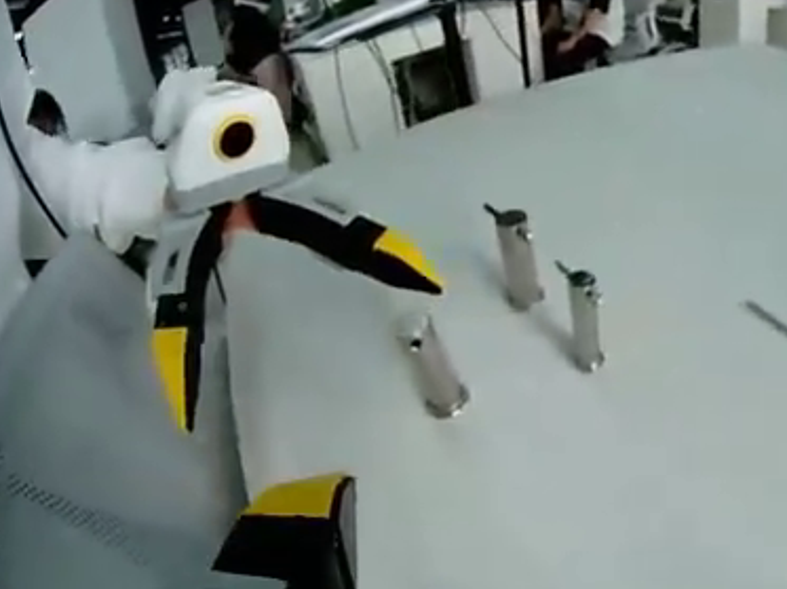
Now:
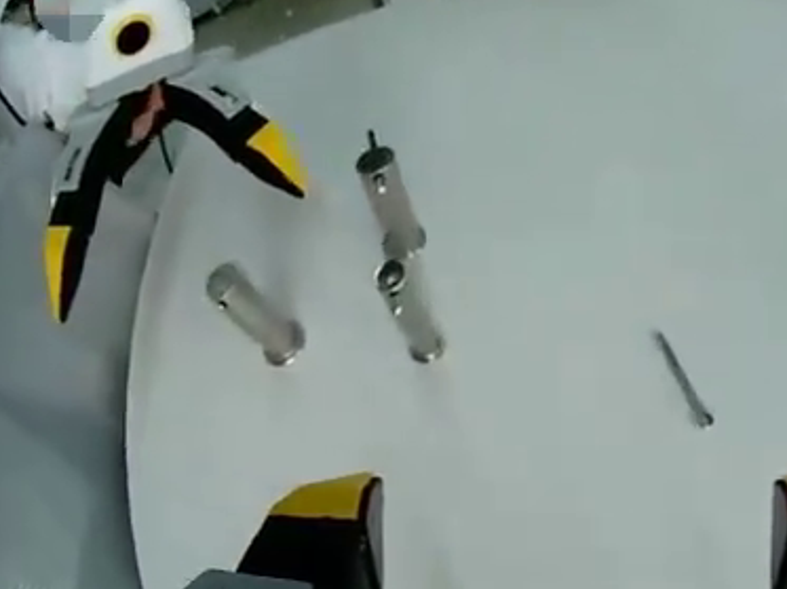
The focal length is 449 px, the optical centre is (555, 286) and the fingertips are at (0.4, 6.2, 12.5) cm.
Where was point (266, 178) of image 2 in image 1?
[391, 281]
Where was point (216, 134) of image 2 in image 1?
[321, 245]
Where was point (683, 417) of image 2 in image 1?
out of view
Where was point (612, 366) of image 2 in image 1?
[729, 331]
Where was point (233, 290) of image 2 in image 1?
[424, 329]
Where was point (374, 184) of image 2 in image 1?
[515, 238]
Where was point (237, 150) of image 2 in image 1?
[354, 258]
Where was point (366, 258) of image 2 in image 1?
[495, 315]
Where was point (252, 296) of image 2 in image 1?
[435, 340]
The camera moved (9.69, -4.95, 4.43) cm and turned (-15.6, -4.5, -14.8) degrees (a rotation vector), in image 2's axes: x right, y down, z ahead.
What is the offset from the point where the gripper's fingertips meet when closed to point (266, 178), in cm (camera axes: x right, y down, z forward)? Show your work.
In image 1: (391, 281)
Lens distortion: too large to triangulate
Depth by eye ~ 20.2 cm
Right of the camera ~ -15.7 cm
Down from the camera ~ -5.9 cm
Offset = (right, down, depth) - fingertips = (-15.7, -5.9, 20.2) - (0.4, 6.2, 12.5) = (-16.1, -12.1, 7.7) cm
Is that point where the fingertips would close? no
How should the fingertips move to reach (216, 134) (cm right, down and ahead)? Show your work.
In image 1: (321, 245)
Lens distortion: too large to triangulate
Depth by eye ~ 19.0 cm
Right of the camera ~ -19.3 cm
Down from the camera ~ -8.6 cm
Offset = (right, down, depth) - fingertips = (-19.3, -8.6, 19.0) - (0.4, 6.2, 12.5) = (-19.7, -14.8, 6.5) cm
Is that point where the fingertips would close? no
